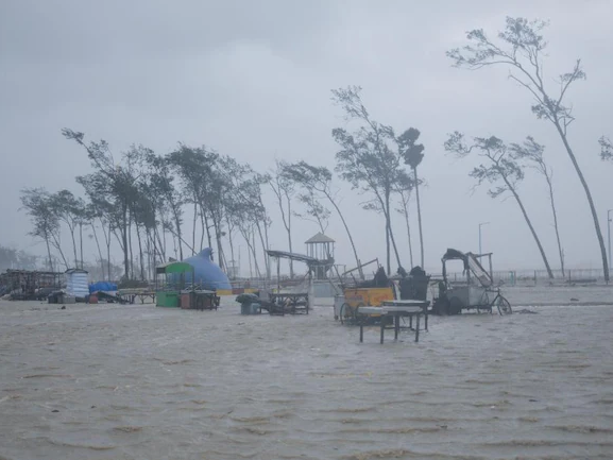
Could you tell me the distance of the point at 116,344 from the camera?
39.3 ft

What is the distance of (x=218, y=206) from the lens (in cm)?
6096

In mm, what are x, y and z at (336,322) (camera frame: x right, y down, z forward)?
(796, 2488, 17078)

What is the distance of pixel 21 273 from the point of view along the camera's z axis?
45747 mm

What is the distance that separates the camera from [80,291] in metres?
35.4

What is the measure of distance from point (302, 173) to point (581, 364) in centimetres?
4859

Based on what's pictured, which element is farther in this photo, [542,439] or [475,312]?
[475,312]

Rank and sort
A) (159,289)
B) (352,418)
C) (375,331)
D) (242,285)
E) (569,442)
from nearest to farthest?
(569,442), (352,418), (375,331), (159,289), (242,285)

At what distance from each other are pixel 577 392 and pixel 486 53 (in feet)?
124

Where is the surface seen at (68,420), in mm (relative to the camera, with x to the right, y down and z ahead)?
(-2171, 1735, 5716)

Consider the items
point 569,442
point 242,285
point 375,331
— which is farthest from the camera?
point 242,285

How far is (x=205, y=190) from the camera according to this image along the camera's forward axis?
192 ft

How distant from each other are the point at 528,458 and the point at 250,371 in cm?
464

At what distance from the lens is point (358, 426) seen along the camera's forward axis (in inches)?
209

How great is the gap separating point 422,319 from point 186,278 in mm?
15329

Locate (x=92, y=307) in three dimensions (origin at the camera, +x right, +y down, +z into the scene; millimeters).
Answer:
(-9996, 3630, 29358)

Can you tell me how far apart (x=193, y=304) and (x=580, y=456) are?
23.6 m

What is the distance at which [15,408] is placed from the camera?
20.4 feet

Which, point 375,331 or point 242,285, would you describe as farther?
point 242,285

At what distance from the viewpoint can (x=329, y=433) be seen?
5.11 m

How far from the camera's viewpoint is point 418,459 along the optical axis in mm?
4419

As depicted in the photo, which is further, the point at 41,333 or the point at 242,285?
the point at 242,285

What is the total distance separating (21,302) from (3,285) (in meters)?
16.1
